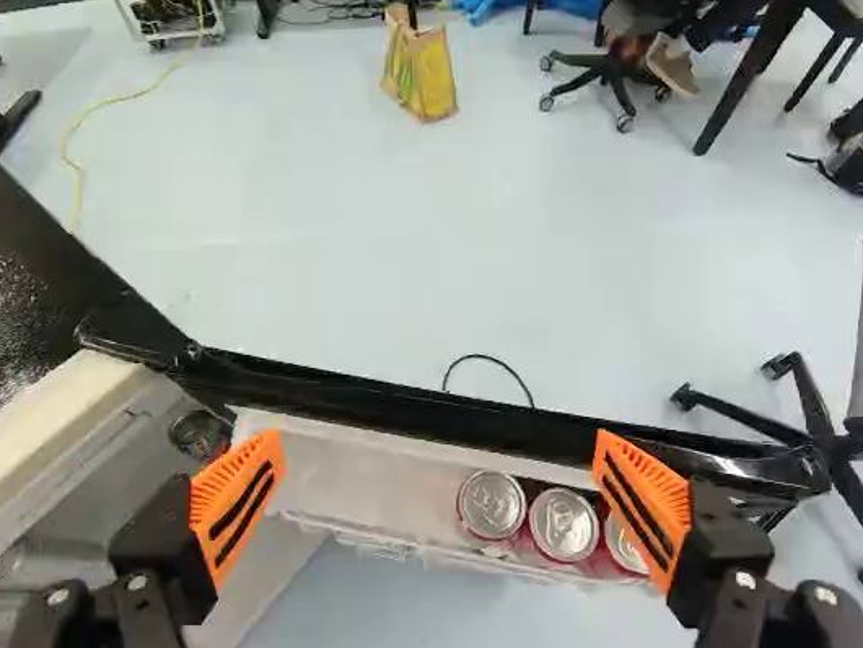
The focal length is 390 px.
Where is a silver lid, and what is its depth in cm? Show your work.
Location: (562, 518)
Opposite edges: (530, 524), (598, 524)
Span in the image = 598 - 530 = 68 px
Actual span: about 5.3 cm
Depth = focal length * actual span / span in the image = 390 * 5.3 / 68 = 30.4 cm
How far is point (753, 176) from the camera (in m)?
1.67
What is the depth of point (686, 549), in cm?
11.4
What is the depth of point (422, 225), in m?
1.51
